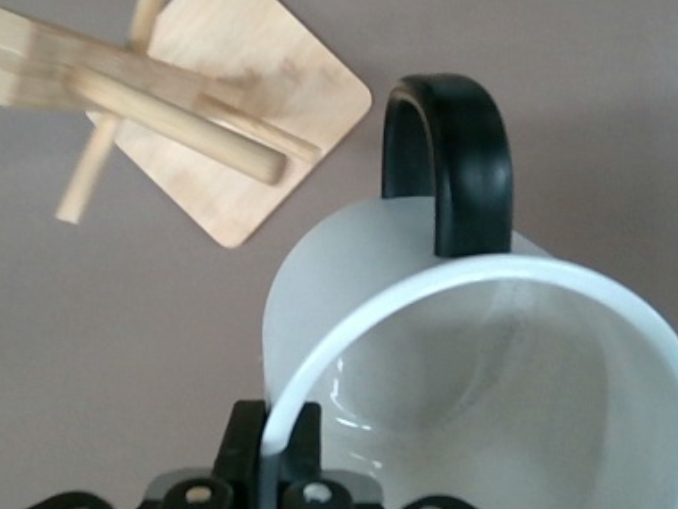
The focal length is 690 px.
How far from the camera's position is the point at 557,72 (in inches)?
19.74

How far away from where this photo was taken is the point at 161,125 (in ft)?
0.664

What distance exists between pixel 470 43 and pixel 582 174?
127 millimetres

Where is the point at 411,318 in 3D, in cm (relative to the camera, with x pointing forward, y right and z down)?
(20.8, 2.1, 1.9)

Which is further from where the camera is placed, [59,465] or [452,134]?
[59,465]

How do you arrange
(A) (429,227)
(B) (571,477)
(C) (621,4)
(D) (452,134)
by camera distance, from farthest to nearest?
1. (C) (621,4)
2. (B) (571,477)
3. (A) (429,227)
4. (D) (452,134)

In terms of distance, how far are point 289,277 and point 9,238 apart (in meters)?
0.429

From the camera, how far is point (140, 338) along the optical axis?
54.9 cm

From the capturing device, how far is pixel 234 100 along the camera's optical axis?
492 mm

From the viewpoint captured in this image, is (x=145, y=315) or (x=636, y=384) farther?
(x=145, y=315)

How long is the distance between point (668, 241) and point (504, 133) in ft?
1.450

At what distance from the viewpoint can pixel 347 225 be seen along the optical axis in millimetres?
184

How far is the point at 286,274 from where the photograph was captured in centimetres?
19.8

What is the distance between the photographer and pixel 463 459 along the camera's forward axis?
209 mm

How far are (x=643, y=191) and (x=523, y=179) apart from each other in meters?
0.088

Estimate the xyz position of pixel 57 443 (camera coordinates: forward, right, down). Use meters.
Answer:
(0.567, -0.230, 0.154)

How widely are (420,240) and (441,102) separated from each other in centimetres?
3.0

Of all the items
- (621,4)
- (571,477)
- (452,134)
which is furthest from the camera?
(621,4)

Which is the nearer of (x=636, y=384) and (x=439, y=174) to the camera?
(x=439, y=174)

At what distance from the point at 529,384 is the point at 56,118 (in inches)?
17.48

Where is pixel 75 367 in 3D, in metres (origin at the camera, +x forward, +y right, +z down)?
(0.556, -0.212, 0.090)

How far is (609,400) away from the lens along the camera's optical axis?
17.6 centimetres

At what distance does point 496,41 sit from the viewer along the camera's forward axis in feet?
1.638
